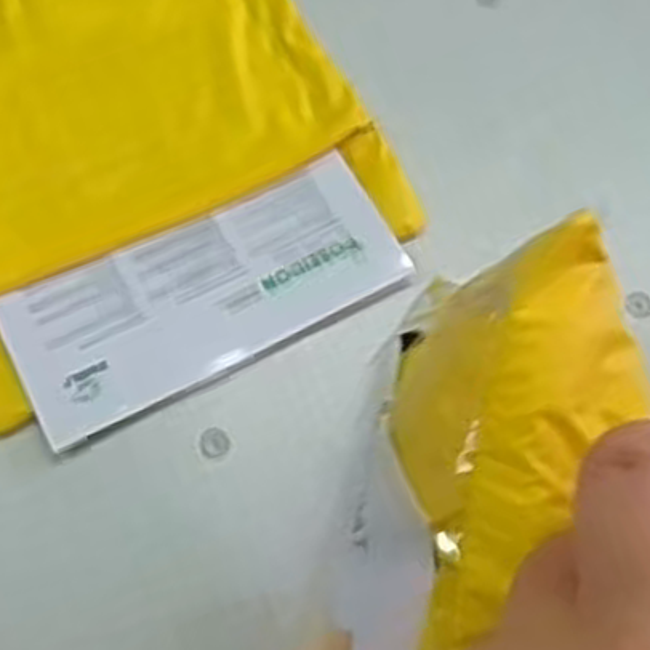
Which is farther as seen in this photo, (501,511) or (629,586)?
(501,511)

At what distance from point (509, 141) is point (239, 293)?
0.590ft

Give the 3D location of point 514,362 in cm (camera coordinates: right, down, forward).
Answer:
(4.3, 0.8, 26.1)

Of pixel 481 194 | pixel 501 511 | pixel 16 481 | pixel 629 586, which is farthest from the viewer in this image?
pixel 481 194

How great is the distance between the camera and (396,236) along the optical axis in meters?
0.627

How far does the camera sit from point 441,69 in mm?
680

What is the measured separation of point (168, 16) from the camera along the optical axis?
26.78 inches

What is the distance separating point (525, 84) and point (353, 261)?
158mm

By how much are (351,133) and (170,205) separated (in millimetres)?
111

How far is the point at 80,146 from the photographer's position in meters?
0.650

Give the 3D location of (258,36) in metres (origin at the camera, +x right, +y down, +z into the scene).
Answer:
(-0.040, -0.173, 0.678)

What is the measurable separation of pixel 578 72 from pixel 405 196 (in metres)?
0.134

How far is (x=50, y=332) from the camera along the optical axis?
23.71 inches

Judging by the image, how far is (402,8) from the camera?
70.0cm

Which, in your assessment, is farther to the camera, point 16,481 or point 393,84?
point 393,84

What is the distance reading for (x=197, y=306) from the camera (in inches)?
24.12

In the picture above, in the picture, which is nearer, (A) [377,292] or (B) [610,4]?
(A) [377,292]

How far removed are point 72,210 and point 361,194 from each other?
16.0 centimetres

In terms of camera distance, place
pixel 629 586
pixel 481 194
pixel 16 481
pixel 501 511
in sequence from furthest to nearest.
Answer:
pixel 481 194 → pixel 16 481 → pixel 501 511 → pixel 629 586

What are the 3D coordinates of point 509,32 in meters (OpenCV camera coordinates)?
(0.112, -0.177, 0.687)

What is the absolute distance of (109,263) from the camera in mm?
618

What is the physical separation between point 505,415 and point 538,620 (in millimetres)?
52

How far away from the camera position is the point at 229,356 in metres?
0.605
